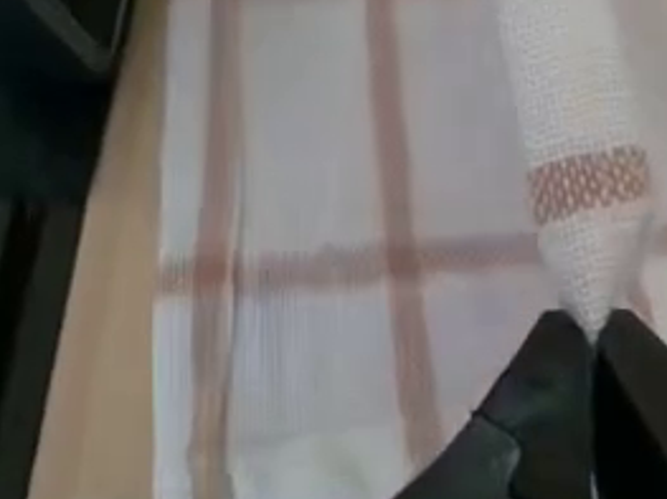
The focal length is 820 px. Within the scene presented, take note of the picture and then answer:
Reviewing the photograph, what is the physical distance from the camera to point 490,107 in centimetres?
16.1

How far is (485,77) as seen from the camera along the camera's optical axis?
163mm

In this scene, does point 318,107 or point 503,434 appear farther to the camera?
point 318,107

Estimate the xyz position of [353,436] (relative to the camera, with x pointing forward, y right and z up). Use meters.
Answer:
(0.144, 0.004, -0.032)

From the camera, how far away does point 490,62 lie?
16.4 cm

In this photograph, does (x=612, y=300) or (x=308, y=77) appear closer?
(x=612, y=300)

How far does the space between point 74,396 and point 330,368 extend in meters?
0.044

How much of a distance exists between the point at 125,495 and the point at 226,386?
2.3cm

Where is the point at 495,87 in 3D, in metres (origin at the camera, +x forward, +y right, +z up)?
(0.162, 0.032, 0.033)

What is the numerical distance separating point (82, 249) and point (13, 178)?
0.067 ft

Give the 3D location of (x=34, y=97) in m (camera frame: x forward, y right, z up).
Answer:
(0.171, -0.055, 0.029)

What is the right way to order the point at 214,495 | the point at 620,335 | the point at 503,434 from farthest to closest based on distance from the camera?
the point at 214,495
the point at 620,335
the point at 503,434

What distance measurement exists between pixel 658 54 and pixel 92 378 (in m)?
0.121

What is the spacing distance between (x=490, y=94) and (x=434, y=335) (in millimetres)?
50

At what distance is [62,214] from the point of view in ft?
0.549

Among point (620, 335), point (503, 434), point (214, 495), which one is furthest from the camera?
point (214, 495)

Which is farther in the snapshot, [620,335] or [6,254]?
[6,254]

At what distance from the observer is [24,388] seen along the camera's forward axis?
0.158 metres

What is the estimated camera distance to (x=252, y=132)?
167 mm

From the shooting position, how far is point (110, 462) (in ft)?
0.492

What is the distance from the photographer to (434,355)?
14.7 cm

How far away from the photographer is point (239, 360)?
15.2 cm
